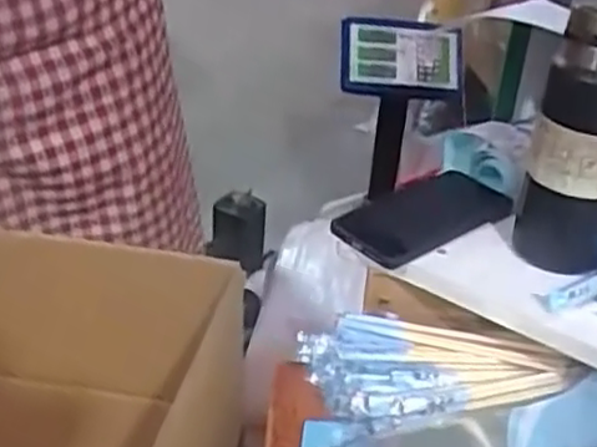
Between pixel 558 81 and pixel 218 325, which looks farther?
pixel 218 325

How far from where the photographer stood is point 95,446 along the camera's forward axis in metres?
0.76

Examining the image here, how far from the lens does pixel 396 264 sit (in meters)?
0.65

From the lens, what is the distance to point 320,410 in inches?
26.29

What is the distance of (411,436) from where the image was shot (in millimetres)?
613

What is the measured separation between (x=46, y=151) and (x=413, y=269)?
14.64 inches

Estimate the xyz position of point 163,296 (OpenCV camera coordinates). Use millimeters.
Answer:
(-116, 64, 722)

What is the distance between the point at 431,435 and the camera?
607mm

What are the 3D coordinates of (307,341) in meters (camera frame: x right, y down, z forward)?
(0.008, 0.102, 0.699)

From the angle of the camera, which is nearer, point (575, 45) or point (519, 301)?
point (575, 45)

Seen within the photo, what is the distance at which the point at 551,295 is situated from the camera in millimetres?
630

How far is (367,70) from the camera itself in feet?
5.04

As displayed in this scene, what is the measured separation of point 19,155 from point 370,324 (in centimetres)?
36.5

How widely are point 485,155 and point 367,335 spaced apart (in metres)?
0.21

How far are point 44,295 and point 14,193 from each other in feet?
0.39

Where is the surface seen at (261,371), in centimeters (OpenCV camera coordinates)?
(-4.9, 19.9, 109.3)

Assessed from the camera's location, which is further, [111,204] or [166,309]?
[111,204]

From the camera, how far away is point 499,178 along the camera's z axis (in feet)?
2.46

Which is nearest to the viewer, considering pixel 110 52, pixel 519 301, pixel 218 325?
pixel 519 301

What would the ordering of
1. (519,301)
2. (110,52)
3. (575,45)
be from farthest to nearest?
1. (110,52)
2. (519,301)
3. (575,45)

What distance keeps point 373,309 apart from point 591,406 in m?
0.20

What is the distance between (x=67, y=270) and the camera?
752 mm

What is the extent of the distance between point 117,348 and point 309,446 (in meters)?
0.21
